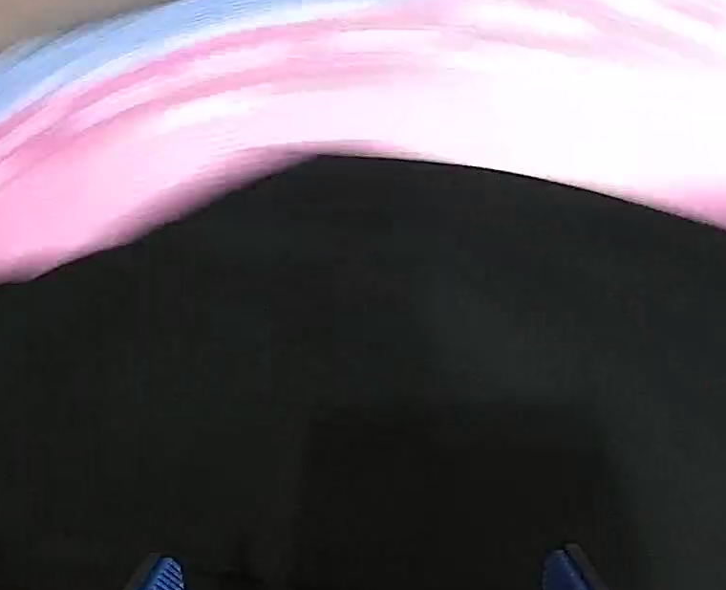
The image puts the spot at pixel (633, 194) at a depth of 21.2 centimeters.
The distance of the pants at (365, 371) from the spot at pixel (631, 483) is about 9.0 centimeters.
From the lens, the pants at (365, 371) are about 19.0 centimeters away.
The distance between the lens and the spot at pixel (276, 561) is 16.2 centimeters.
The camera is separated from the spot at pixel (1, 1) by 44.6 centimeters.
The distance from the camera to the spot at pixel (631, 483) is 14.5 centimeters.
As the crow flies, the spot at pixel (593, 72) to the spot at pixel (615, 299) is 14.7 centimeters.
